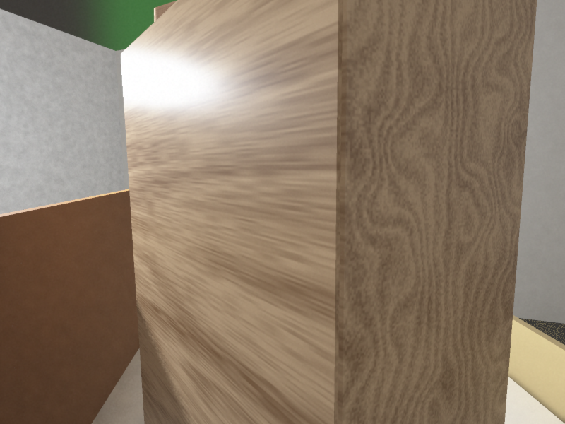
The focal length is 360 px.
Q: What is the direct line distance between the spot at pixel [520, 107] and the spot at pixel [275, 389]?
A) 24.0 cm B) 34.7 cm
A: B
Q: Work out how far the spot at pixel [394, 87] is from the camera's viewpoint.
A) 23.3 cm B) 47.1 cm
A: A
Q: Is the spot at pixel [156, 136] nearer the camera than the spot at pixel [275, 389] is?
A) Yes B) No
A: B
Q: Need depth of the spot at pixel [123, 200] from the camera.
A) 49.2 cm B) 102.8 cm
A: B
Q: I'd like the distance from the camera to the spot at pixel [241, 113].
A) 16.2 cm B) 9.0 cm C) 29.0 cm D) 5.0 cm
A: C
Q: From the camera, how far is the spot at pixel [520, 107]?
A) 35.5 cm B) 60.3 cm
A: A
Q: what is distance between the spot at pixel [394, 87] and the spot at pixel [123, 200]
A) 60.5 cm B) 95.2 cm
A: B
